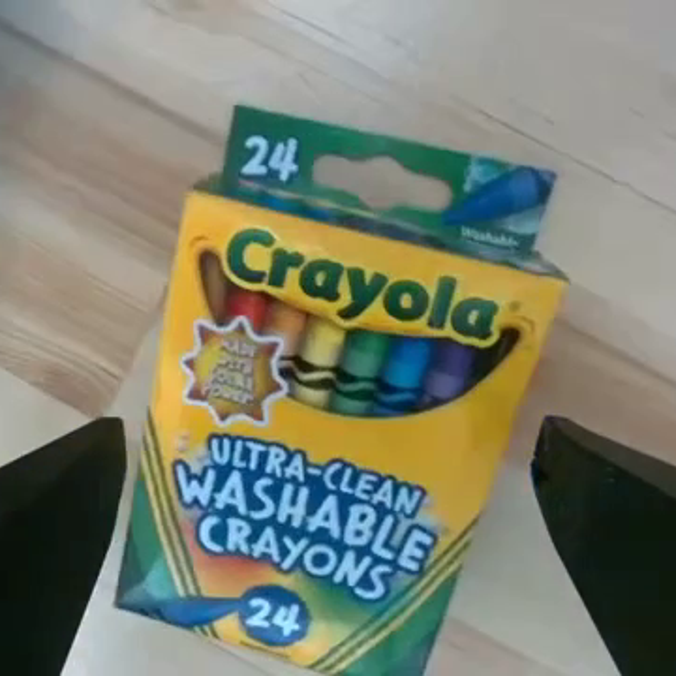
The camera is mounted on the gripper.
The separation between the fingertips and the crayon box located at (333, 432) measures 0.4 inches.
